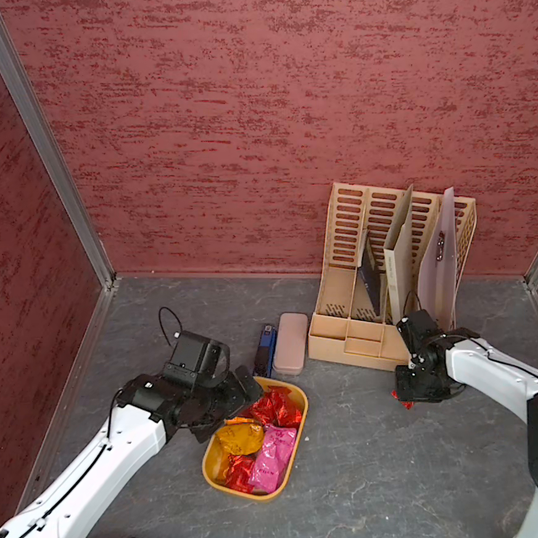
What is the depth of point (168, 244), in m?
1.188
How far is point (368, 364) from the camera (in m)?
1.049
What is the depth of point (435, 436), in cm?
94.4
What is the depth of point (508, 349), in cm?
110.0
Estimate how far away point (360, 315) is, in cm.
115.0
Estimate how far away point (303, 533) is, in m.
0.820
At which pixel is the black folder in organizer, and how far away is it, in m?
(371, 274), 1.040 m
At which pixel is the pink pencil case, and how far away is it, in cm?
(292, 337), 108.0 cm
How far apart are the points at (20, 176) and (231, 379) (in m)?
0.613
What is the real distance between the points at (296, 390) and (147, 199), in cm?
59.1
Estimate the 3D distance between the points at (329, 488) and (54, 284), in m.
0.751
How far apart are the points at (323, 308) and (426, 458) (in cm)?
44.3
